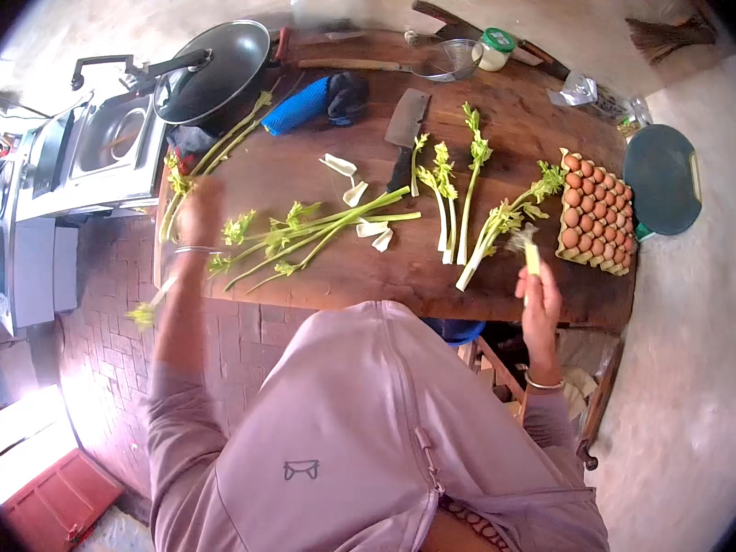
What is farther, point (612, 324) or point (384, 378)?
point (612, 324)

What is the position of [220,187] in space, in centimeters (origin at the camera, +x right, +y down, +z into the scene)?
(-34.4, -20.8, 57.2)

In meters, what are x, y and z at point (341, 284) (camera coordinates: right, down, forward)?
(-0.056, 0.017, 0.589)

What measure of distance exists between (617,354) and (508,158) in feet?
2.364

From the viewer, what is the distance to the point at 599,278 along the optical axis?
2.054 feet

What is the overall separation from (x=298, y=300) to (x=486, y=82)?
729 mm

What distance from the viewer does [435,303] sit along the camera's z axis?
23.28 inches

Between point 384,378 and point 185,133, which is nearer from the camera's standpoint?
point 384,378

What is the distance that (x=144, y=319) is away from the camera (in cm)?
43.1

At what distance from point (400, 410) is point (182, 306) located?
25.9 centimetres

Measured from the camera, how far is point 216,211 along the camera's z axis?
57.3 cm

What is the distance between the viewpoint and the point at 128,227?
4.280 feet

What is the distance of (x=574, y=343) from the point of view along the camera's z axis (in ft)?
2.133

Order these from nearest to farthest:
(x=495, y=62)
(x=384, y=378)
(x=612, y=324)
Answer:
(x=384, y=378) → (x=495, y=62) → (x=612, y=324)

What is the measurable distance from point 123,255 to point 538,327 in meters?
2.077

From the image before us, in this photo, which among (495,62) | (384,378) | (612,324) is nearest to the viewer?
(384,378)

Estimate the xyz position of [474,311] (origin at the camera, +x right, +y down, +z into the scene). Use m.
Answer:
(0.237, 0.078, 0.597)

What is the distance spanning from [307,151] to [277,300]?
0.333 metres

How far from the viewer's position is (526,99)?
0.589m

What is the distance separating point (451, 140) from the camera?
0.573 m

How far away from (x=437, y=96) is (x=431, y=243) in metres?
0.384

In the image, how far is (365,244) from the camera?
1.910 feet
